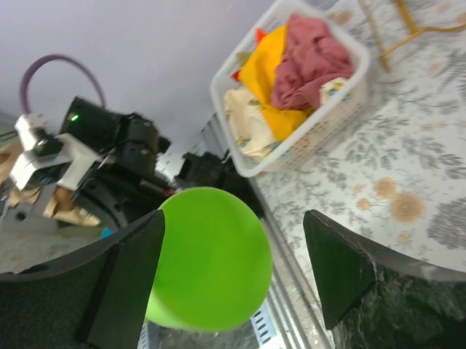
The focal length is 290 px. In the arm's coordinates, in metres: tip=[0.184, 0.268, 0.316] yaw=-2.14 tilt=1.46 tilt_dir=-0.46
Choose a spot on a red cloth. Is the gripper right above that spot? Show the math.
Red cloth: pixel (314, 59)
Spot straight below the gripper: (424, 287)
Error right in the picture ≈ -0.019 m
Error up in the picture ≈ 0.324 m
Picture right, in the arm's axes = (cos(yaw), sin(yaw)) = (cos(-2.14), sin(-2.14)) = (-0.539, -0.842)
Picture up, in the arm's axes = (-sin(yaw), cos(yaw)) = (0.842, -0.539)
Move = error right × picture right + error up × picture up = -0.019 × (-0.539, -0.842) + 0.324 × (0.842, -0.539) = (0.283, -0.159) m
Target = tip + move = (0.184, 0.268) + (0.283, -0.159) = (0.467, 0.109) m
Distance to move = √(0.283² + (-0.159)²) = 0.325 m
Lined up (within 0.02 m)? 0.325 ≥ 0.02, so no
